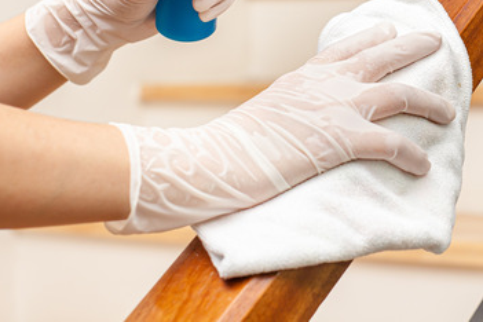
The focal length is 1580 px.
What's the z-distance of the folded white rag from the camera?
roughly 968 mm
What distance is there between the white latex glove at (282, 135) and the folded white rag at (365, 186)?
roughly 60 mm
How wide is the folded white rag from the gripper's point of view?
roughly 141 mm
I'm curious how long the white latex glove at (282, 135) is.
roughly 228 mm
